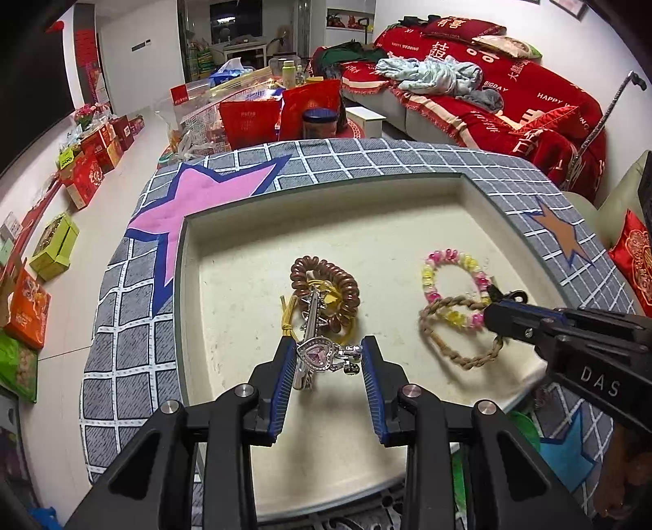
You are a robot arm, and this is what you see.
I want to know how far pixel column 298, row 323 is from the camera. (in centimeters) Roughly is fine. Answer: 16cm.
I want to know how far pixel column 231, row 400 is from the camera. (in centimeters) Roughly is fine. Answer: 7cm.
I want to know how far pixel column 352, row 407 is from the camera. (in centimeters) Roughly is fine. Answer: 13cm.
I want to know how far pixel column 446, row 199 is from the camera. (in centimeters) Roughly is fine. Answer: 25cm.
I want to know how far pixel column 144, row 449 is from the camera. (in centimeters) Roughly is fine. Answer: 5cm.
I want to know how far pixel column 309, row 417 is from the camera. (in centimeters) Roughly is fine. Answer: 13cm.
